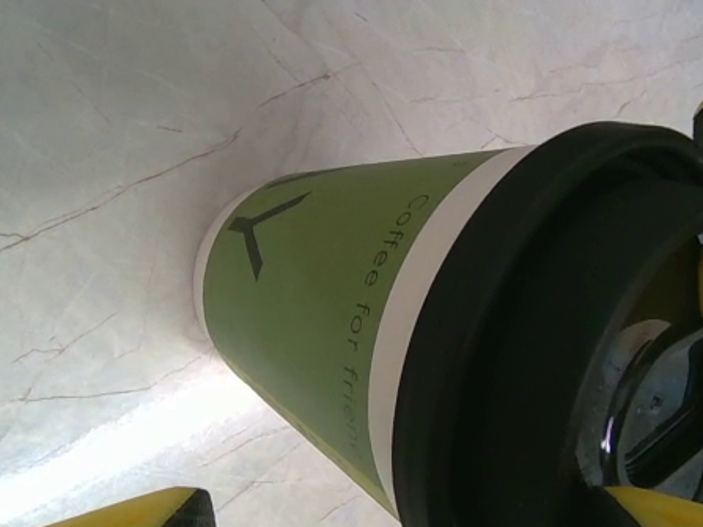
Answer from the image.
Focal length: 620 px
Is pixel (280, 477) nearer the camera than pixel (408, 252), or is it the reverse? pixel (408, 252)
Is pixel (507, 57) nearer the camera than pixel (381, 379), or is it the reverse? pixel (381, 379)
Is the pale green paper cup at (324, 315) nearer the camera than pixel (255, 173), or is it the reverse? the pale green paper cup at (324, 315)
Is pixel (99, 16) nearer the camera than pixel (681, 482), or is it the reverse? pixel (681, 482)
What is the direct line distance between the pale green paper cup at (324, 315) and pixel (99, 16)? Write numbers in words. four inches
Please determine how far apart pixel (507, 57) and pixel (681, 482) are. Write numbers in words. seven inches
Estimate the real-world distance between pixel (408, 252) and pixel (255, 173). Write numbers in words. four inches
